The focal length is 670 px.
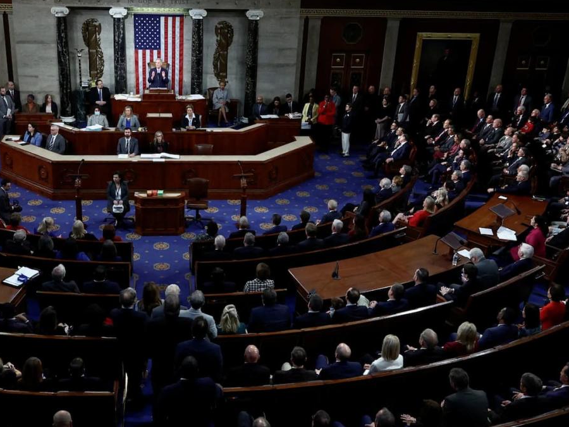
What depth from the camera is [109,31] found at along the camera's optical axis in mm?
17171

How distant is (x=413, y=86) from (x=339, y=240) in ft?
35.1

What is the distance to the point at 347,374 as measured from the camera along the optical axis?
6.35m

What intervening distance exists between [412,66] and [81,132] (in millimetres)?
9589

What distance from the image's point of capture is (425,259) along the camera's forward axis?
9231 mm

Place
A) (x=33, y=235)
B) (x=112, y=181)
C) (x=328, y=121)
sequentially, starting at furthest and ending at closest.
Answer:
(x=328, y=121)
(x=112, y=181)
(x=33, y=235)

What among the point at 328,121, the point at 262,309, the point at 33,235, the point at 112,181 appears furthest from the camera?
the point at 328,121

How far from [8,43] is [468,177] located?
476 inches

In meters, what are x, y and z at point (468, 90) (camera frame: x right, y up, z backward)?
(5.13, 3.46, -19.55)

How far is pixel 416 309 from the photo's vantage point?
751 cm

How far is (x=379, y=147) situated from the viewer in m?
15.9

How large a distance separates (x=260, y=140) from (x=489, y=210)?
636 centimetres

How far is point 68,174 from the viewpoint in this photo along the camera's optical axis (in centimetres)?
1287

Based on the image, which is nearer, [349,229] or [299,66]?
[349,229]

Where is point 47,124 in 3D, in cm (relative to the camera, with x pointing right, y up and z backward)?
(-550, 208, -1528)

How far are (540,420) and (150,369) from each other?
3.84 m

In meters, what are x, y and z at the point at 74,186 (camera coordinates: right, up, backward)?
(-4.17, 0.54, -13.06)

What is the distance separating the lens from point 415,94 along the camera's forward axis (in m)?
17.7

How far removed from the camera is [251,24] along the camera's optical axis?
1739 centimetres

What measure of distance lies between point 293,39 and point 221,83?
2.17 meters

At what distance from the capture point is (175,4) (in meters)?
16.7

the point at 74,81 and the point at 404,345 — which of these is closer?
the point at 404,345

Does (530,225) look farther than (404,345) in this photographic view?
Yes
